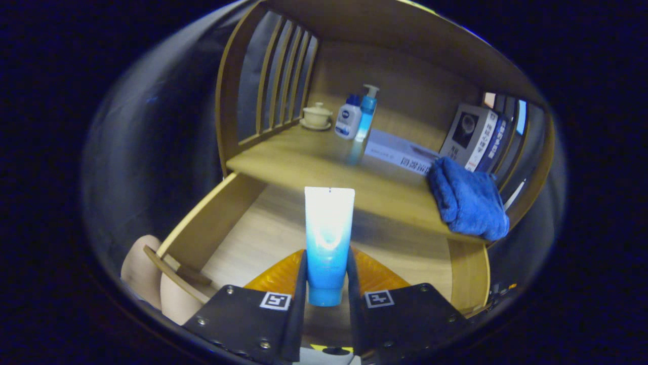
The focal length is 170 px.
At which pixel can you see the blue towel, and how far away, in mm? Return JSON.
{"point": [468, 200], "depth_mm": 183}
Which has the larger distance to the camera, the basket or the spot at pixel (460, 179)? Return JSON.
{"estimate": null}
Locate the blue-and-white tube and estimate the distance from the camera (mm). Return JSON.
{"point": [328, 238], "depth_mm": 118}
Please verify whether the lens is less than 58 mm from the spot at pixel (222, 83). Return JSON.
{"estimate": false}
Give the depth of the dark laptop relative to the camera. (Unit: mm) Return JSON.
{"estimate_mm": null}
